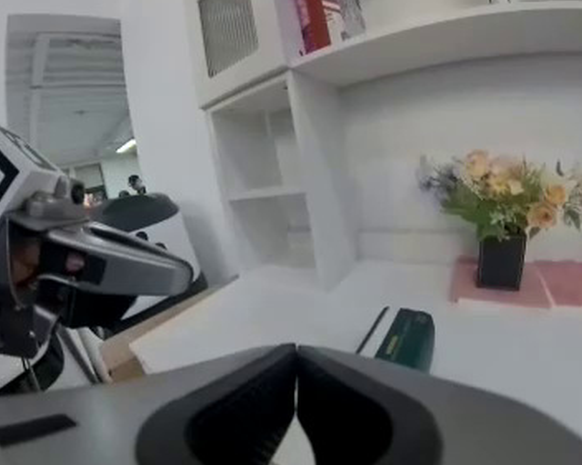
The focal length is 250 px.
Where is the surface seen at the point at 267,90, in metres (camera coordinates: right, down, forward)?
(-0.057, -0.326, 0.525)

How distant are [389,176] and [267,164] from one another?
0.391 metres

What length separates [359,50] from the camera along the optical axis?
0.394 meters

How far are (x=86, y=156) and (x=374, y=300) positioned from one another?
538.9 centimetres

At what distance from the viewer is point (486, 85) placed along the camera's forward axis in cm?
43.1

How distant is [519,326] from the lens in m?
0.317

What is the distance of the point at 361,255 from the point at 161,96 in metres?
1.245

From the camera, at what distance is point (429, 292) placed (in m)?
0.502

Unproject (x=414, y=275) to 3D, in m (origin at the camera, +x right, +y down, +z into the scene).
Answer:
(0.311, 0.111, 0.587)

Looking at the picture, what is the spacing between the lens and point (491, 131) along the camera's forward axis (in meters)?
0.459

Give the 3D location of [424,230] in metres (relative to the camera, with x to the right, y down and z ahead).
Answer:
(0.365, -0.003, 0.633)

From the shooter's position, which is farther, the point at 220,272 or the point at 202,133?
the point at 220,272

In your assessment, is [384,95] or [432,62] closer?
[432,62]

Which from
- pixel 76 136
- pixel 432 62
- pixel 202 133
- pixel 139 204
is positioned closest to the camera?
pixel 432 62

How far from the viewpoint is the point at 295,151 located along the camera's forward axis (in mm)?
793

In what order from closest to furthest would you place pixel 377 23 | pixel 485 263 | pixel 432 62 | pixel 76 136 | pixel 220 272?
pixel 485 263
pixel 432 62
pixel 377 23
pixel 220 272
pixel 76 136

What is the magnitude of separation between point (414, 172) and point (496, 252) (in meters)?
0.298

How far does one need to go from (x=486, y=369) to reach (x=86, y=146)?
5555 millimetres

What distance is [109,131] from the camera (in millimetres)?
3653

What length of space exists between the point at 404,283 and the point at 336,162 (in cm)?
34.6

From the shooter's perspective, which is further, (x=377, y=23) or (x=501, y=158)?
(x=377, y=23)

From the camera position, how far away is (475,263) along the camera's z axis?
1.720ft

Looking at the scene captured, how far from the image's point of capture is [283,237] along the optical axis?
0.888 m
